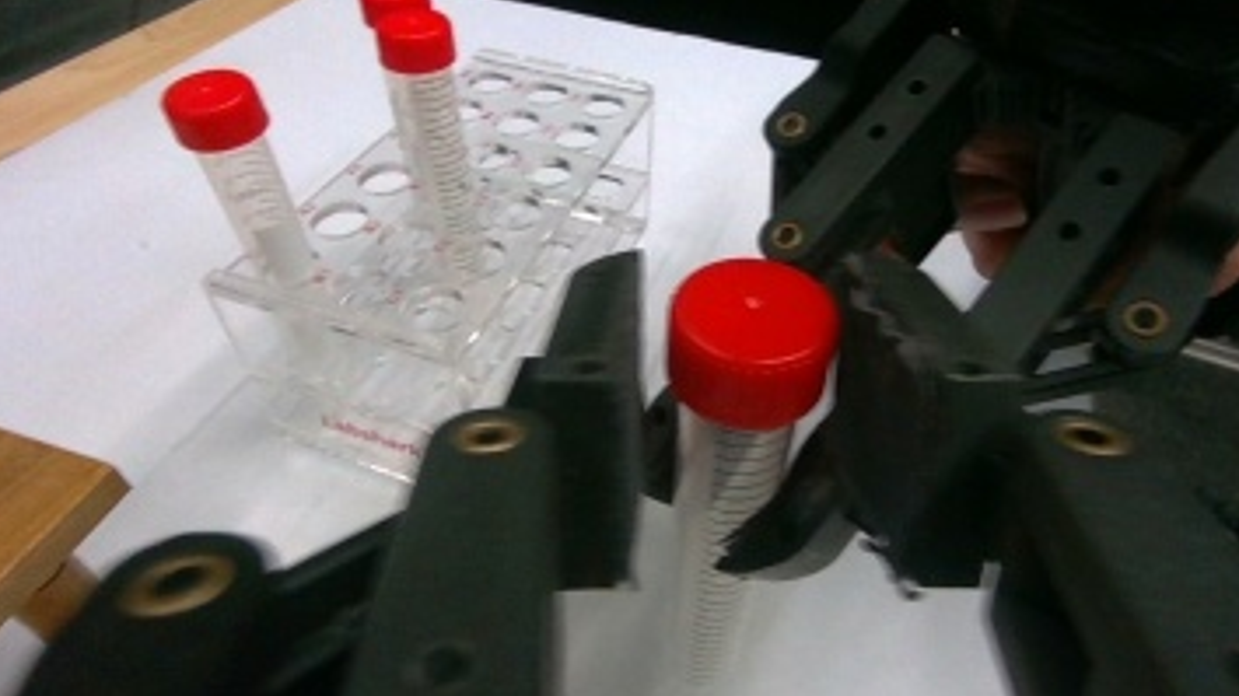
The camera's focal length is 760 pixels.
Report the depth value at the red cap at pixel (750,341). -> It's 3.3 in away.
I'm curious how wide the red cap at pixel (750,341) is. -> Close to 0.7 in.
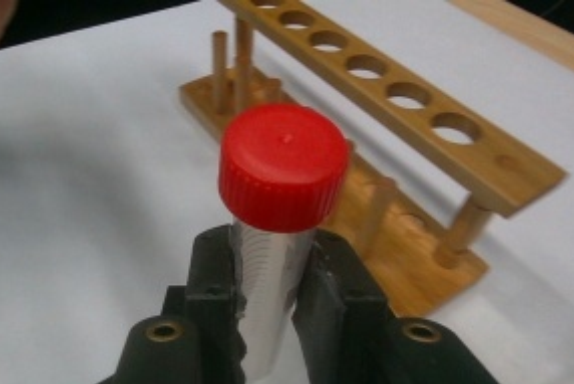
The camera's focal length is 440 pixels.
Report the depth value at the red cap at pixel (285,149). -> It's 2.3 in away.
